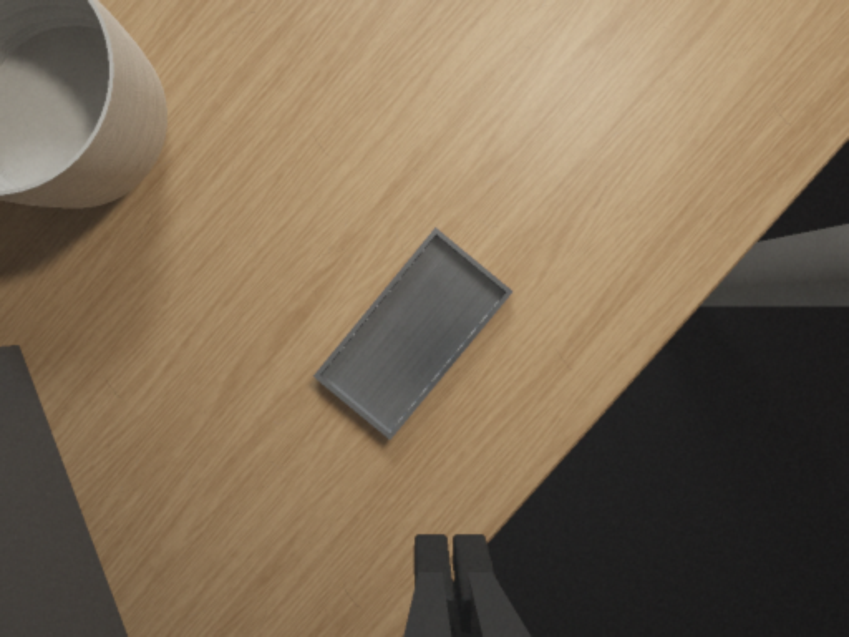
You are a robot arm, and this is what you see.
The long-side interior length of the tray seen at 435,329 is 0.110 metres.
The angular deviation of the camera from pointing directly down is 1°.
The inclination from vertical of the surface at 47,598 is 0°.
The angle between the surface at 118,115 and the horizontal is 89°.
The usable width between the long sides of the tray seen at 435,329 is 0.054 metres.
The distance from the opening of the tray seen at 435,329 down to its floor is 0.008 metres.
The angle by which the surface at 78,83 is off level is 0°.
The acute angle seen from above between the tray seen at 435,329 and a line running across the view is 50°.
